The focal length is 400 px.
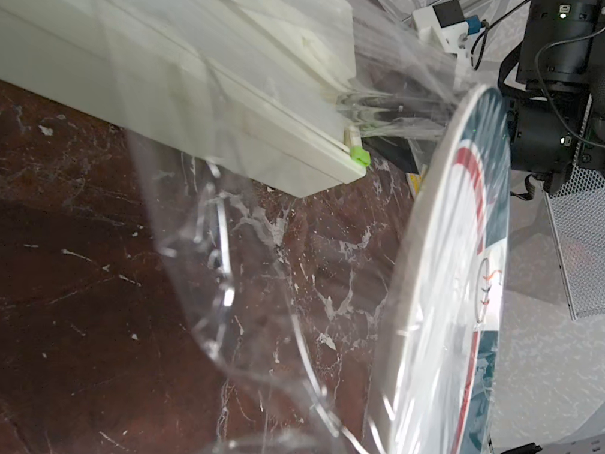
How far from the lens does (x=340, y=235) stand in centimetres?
46.5

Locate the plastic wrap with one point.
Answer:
(238, 284)

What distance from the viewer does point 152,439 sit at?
9.51 inches

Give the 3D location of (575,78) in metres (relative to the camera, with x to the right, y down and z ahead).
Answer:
(0.219, -0.112, 0.300)

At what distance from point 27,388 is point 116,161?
0.13m

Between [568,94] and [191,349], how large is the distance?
1.118 feet

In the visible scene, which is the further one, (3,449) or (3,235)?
(3,235)

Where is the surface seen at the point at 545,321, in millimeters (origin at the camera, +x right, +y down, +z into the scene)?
(446, 160, 662)

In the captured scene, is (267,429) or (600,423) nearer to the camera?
(267,429)

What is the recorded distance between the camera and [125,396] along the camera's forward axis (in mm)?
238

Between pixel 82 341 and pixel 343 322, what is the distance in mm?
250

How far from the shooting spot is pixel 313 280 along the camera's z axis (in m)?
0.40

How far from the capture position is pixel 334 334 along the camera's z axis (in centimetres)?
40.4

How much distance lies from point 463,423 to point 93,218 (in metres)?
0.22

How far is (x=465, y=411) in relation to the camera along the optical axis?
0.15 m

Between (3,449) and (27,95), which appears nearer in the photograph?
(3,449)

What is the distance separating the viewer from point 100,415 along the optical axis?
8.90 inches

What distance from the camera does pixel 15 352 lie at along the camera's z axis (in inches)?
8.25
